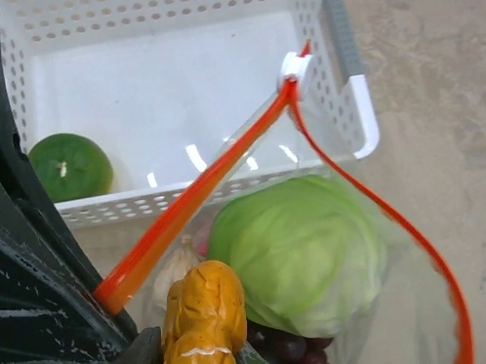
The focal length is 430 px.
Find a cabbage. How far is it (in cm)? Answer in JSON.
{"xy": [296, 237], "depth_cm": 20.5}
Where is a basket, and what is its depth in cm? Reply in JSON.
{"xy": [143, 68], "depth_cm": 41.6}
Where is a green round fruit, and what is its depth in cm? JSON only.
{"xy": [68, 161], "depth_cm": 33.8}
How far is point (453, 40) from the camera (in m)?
0.41
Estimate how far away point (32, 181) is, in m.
0.13
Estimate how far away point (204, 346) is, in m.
0.10
